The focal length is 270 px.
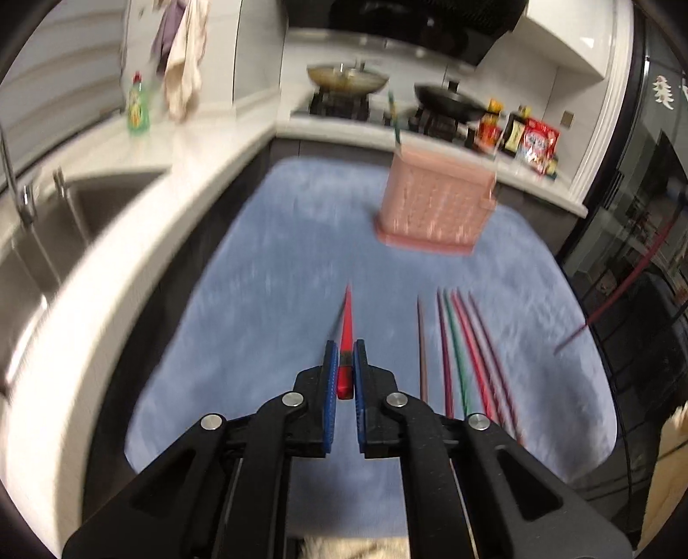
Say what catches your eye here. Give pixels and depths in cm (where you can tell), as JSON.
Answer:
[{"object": "red chopstick", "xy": [346, 319]}, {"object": "blue mat", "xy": [267, 300], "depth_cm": 30.5}]

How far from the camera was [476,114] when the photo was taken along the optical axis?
764 mm

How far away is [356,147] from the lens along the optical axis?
2.432 feet

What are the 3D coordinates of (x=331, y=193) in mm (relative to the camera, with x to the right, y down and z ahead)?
(-25, -169, 503)

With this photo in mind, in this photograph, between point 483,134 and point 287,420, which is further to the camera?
point 483,134

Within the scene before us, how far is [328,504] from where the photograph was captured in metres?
0.17

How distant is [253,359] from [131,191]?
39.0 centimetres

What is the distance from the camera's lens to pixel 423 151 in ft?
1.21

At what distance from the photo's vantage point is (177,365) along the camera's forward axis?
0.23m

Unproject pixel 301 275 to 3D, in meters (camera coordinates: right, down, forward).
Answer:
(-0.055, -0.005, 0.341)

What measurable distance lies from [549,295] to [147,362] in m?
0.67

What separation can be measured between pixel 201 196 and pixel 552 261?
74.3 cm

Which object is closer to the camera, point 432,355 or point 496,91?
point 432,355

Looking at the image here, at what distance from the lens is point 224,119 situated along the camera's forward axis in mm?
654

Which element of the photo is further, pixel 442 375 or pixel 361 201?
pixel 361 201

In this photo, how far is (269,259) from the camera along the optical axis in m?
0.35

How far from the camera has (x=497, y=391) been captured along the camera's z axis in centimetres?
26.3

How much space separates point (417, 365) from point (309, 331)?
12.6 cm
